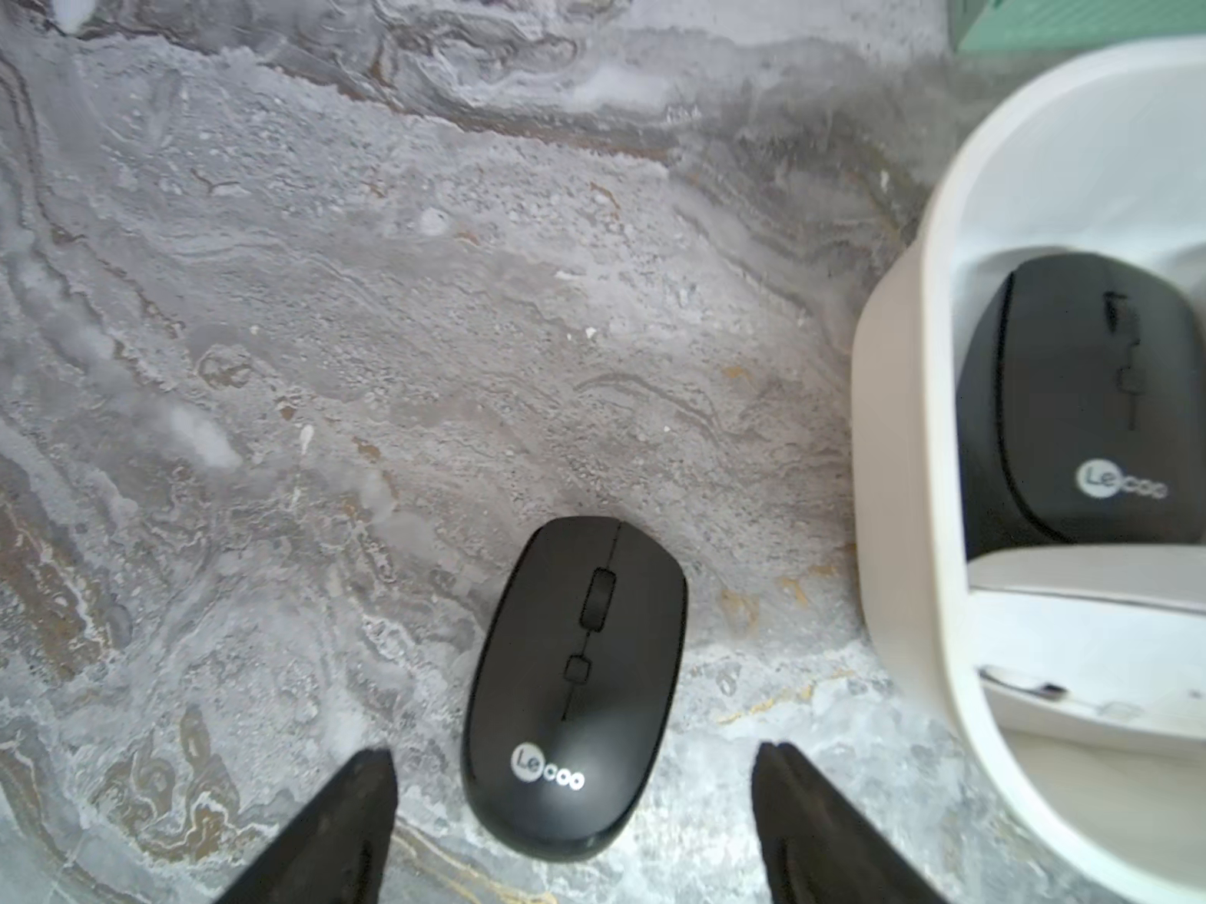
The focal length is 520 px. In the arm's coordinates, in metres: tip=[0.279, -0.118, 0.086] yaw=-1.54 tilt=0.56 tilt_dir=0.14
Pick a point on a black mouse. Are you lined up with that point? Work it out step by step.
Black mouse: pixel (584, 644)
Spot straight below the gripper: (586, 684)
Gap right in the image: about -0.002 m
Gap up in the image: about 0.009 m
Image right, in the arm's axes = (cos(yaw), sin(yaw)) = (cos(-1.54), sin(-1.54)) = (0.031, -1.000)
Image up, in the arm's axes = (-sin(yaw), cos(yaw)) = (1.000, 0.031)
Move = gap right * image right + gap up * image up = -0.002 * (0.031, -1.000) + 0.009 * (1.000, 0.031) = (0.009, 0.002) m
New position = tip + move = (0.279, -0.118) + (0.009, 0.002) = (0.288, -0.116) m
Length of the move = sqrt(0.009^2 + 0.002^2) = 0.009 m
Lined up (within 0.02 m)? 0.009 < 0.02, so yes
